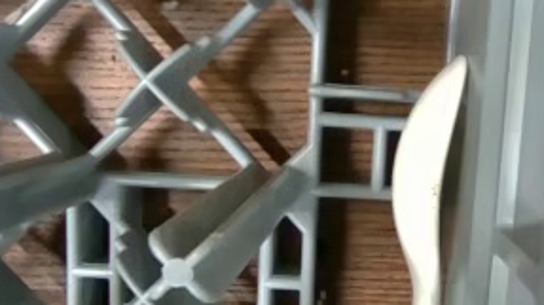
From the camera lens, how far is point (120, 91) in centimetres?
18.7

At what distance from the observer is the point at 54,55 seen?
18.9cm

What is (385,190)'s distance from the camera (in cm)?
16.0

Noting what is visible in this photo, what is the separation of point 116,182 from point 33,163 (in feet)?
0.08

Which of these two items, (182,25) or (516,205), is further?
(182,25)

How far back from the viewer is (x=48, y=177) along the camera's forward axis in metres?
0.15

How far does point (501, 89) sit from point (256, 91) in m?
0.08

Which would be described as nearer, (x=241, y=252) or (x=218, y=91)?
(x=241, y=252)

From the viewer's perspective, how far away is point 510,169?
0.359 feet

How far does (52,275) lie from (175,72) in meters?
0.08

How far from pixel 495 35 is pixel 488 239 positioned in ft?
0.13

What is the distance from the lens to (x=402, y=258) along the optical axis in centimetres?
17.7

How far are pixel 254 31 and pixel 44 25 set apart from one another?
2.16 inches

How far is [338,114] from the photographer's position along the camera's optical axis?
0.522ft

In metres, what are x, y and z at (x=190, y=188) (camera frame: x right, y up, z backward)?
(-0.021, -0.010, -0.170)

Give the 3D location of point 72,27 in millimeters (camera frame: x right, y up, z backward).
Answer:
(-55, 35, -188)

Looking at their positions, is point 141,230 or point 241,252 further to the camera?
point 141,230

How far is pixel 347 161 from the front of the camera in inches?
6.83

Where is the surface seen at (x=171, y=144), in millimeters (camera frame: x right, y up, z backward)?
(-28, 2, -184)

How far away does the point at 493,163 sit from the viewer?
11.1 cm

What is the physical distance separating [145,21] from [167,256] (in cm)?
11.0
